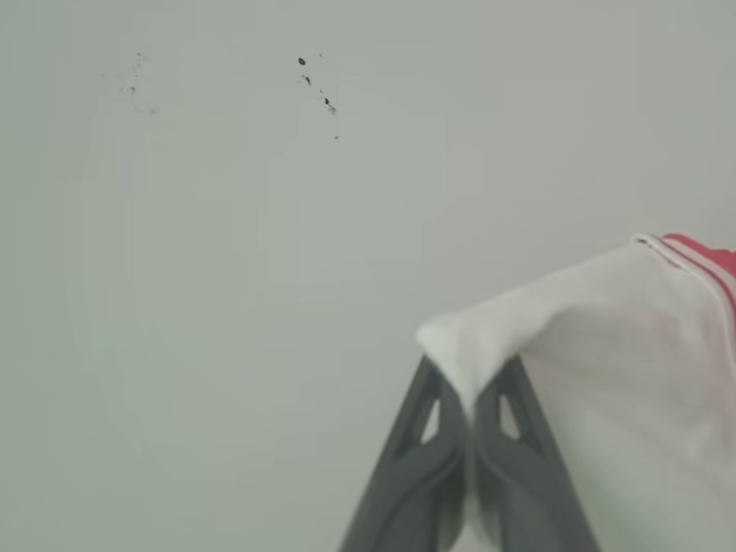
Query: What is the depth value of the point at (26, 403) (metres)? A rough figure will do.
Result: 0.41 m
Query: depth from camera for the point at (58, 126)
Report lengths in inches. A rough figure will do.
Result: 15 in
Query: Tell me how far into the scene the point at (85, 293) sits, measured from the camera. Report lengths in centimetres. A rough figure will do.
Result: 40 cm
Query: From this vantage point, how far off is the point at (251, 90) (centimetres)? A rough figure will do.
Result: 37 cm
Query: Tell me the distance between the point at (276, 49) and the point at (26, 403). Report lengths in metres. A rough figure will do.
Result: 0.25 m
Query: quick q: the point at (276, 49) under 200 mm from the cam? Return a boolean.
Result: False
